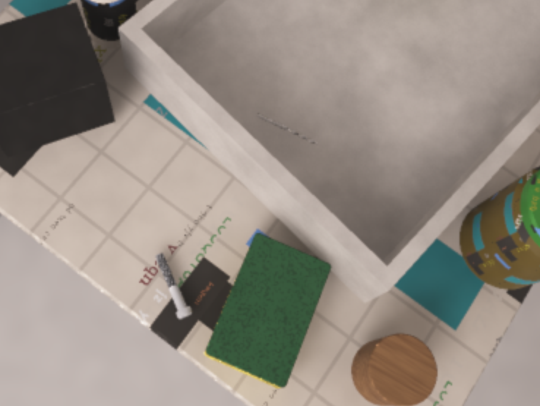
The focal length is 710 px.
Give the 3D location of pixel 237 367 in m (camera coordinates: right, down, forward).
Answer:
(-0.025, 0.125, 0.555)

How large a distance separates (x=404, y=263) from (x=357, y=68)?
211 millimetres

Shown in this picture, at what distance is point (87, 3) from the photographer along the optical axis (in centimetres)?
57.7

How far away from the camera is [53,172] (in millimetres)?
609

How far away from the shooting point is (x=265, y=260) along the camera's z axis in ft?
1.899

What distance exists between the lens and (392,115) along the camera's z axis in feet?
2.159

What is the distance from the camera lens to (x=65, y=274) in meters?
1.360

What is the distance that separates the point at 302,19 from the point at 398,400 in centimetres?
35.5

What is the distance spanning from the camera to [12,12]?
643 millimetres

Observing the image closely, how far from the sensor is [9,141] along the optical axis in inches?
22.74

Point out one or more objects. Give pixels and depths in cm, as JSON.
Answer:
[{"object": "box", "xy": [37, 79], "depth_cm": 53.6}, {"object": "sponge", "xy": [268, 311], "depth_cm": 56.9}, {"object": "cylinder", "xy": [394, 371], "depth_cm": 54.1}]

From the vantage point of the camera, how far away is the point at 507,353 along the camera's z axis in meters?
1.423

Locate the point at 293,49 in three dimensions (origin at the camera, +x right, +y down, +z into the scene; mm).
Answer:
(22, -146, 664)
